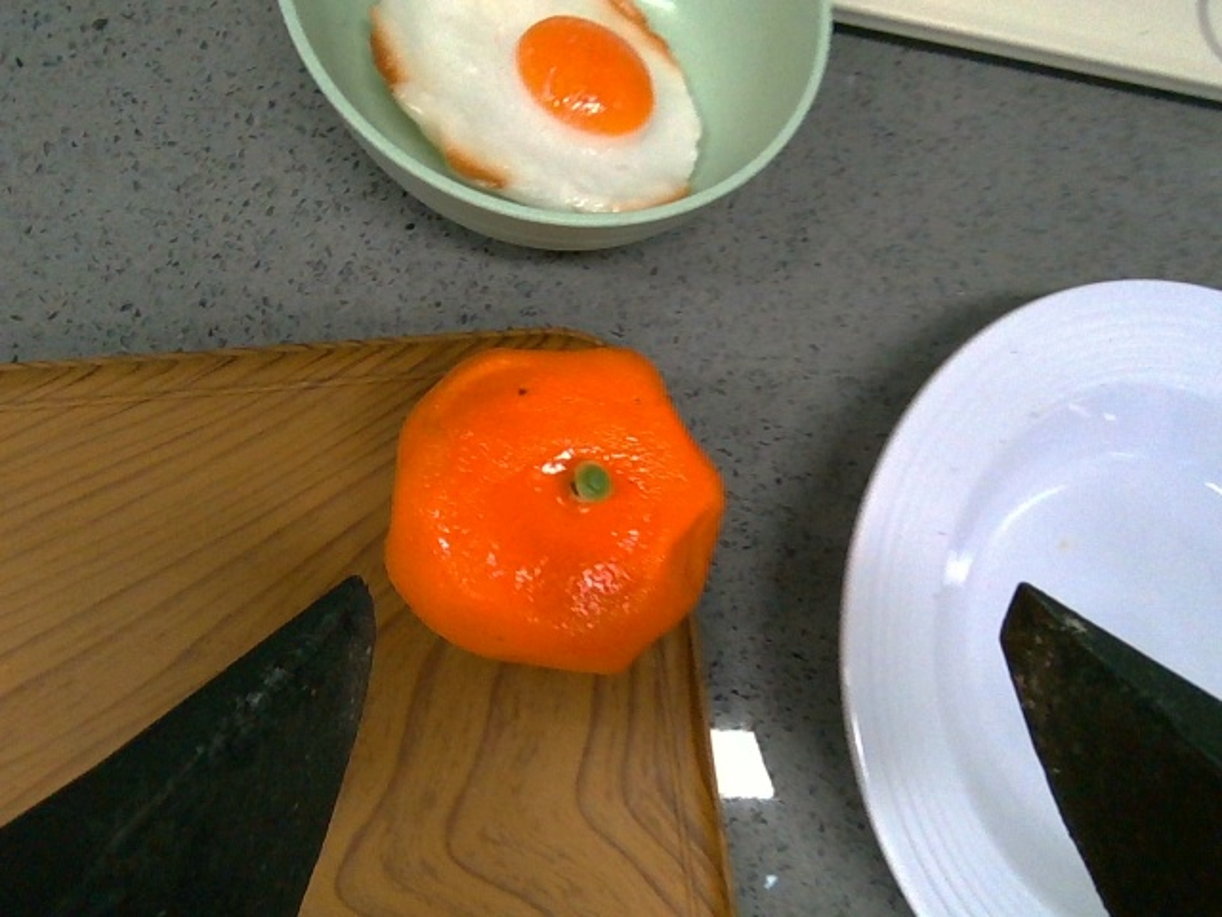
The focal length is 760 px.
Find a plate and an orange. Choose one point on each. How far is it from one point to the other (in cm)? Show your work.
Plate: at (1054, 459), depth ≈ 22.6 cm
Orange: at (558, 505), depth ≈ 14.4 cm
Difference across the image ≈ 14.3 cm
Depth difference = 22.6 - 14.4 = 8.2 cm
Straight-line distance = √(difference across the image² + depth difference²) = √(14.3² + 8.2²) = 16.5 cm
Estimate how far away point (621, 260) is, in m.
0.23
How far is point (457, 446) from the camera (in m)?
0.14
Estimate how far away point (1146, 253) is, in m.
0.27
